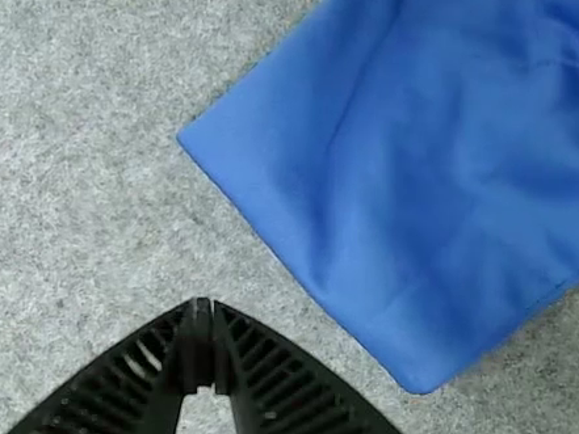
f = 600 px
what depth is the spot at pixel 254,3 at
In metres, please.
0.272m

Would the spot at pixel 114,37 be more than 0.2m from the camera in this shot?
Yes

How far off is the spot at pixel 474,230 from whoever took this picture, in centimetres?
26.5cm

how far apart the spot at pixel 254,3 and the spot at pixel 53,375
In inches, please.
8.1in

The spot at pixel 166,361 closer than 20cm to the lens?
Yes

